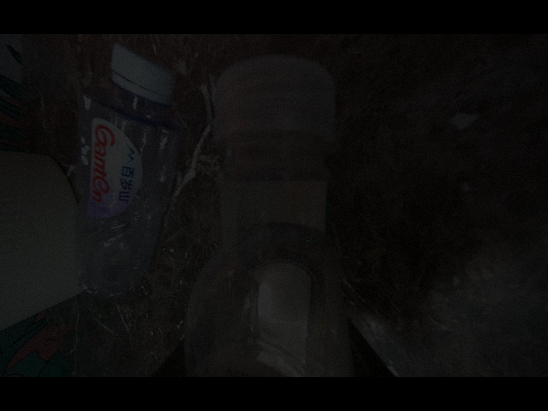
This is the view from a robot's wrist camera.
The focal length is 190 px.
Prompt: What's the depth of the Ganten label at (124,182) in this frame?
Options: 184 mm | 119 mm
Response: 119 mm

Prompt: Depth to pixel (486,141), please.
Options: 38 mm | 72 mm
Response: 72 mm

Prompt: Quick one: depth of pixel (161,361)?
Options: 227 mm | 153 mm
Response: 227 mm

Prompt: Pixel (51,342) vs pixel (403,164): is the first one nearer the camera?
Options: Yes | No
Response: No

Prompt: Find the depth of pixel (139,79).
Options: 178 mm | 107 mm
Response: 107 mm

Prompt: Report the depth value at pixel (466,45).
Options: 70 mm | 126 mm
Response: 70 mm

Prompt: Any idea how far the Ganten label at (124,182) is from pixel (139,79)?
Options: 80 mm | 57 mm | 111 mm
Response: 57 mm

